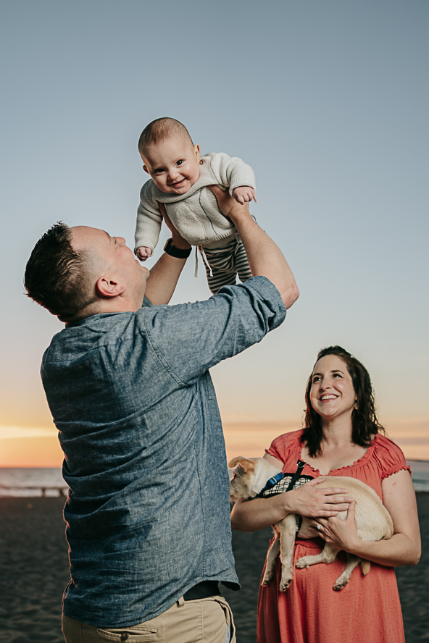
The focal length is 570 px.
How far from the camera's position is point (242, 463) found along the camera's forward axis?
243 cm

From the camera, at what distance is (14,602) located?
8.95 metres

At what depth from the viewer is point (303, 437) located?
2.65 m

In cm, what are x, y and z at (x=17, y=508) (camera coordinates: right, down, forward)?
(-795, 756, 2270)

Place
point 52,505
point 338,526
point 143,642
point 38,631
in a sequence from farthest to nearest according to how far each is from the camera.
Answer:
point 52,505 → point 38,631 → point 338,526 → point 143,642

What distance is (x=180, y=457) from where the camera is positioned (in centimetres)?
166

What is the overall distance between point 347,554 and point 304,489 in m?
0.33

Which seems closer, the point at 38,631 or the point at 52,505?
the point at 38,631

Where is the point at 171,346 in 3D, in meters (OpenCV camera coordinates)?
(-0.12, 0.07, 1.61)

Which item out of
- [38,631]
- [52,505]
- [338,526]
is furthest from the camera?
[52,505]

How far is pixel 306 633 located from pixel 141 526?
3.44 ft

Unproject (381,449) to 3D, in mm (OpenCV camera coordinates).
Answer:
(717, 549, 2430)

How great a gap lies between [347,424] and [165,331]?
128 cm

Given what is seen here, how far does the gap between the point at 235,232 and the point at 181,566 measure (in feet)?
4.46

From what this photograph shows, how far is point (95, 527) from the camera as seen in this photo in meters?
1.68

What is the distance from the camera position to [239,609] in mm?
8823

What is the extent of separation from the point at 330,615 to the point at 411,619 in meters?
7.29

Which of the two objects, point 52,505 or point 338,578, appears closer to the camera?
point 338,578

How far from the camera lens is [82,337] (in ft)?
5.58

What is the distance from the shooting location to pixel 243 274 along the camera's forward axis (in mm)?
2599

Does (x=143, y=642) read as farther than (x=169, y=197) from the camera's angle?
No

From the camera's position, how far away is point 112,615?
1.59 meters

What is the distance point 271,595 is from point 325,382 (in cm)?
94
